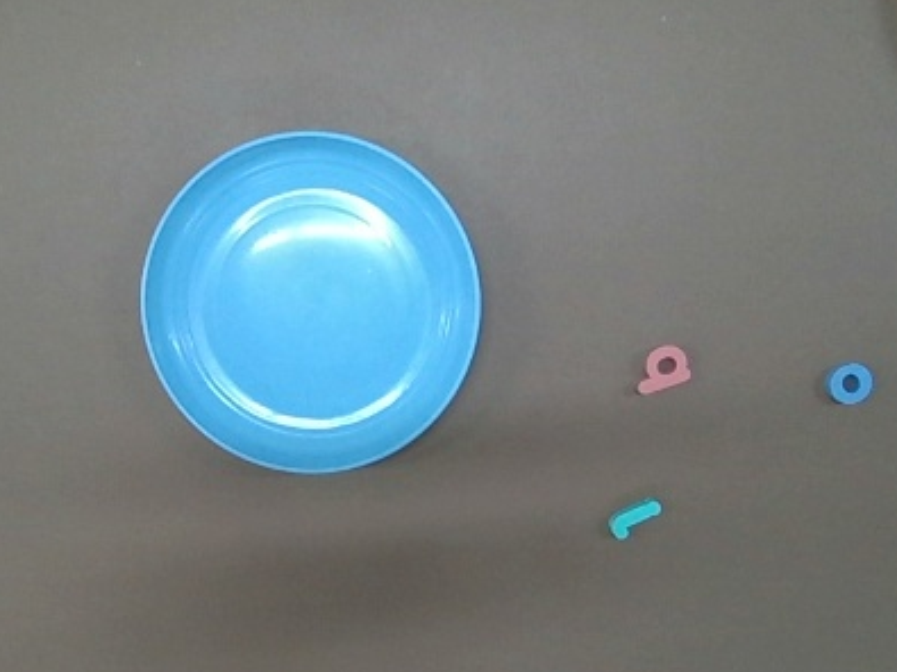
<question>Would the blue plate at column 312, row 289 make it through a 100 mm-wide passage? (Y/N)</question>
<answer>N</answer>
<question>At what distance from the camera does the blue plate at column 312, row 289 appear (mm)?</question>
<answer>529 mm</answer>
